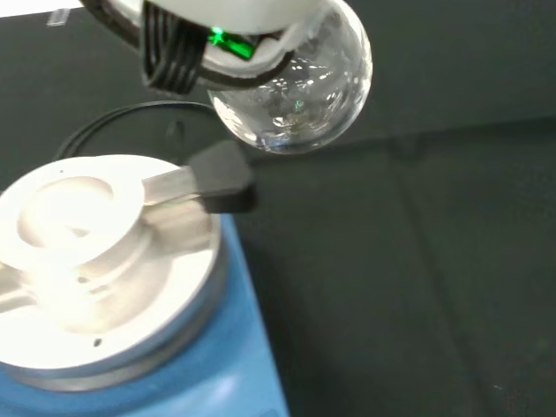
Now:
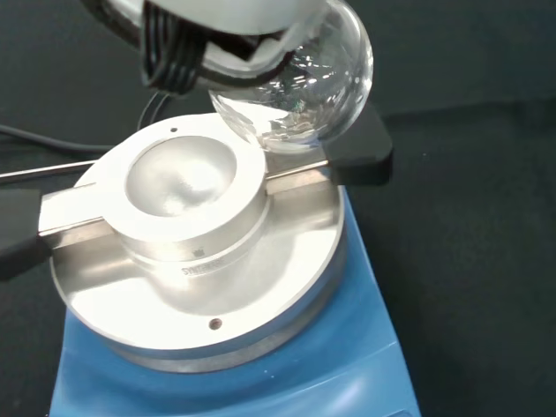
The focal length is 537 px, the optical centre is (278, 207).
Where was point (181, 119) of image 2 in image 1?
[69, 161]
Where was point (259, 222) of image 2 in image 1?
[141, 250]
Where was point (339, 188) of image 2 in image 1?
[213, 216]
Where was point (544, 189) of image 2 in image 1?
[414, 212]
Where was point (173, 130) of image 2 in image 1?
[61, 171]
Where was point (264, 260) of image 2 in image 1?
[146, 283]
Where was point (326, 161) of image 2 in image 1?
[198, 193]
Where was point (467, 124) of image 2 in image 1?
[350, 159]
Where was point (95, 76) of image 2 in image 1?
[9, 127]
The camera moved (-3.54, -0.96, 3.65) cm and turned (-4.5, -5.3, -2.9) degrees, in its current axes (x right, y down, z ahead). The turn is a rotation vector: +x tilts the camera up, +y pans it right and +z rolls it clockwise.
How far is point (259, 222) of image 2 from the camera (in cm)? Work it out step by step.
Same point in image 1: (141, 250)
Lens distortion: small
With the camera's turn undone = (141, 250) rotated by (4.5, 5.3, 2.9) degrees = (192, 202)
Parallax in x = 192 - 259 = -67 px
Pixels from centre = 192 - 278 = -86 px
Depth = (focal length · move right - pixels from centre · move ahead) / parallax = (537 · (-3.54) - (-86) · 3.65) / (-67) = (-1900.98 - (-313.9)) / (-67) = -1587.08 / (-67) = 23.7 cm
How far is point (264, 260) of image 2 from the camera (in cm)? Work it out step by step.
Same point in image 1: (146, 283)
Lens distortion: small
With the camera's turn undone = (146, 283) rotated by (4.5, 5.3, 2.9) degrees = (196, 234)
Parallax in x = 196 - 264 = -68 px
Pixels from centre = 196 - 278 = -82 px
Depth = (focal length · move right - pixels from centre · move ahead) / parallax = (537 · (-3.54) - (-82) · 3.65) / (-68) = (-1900.98 - (-299.3)) / (-68) = -1601.68 / (-68) = 23.6 cm
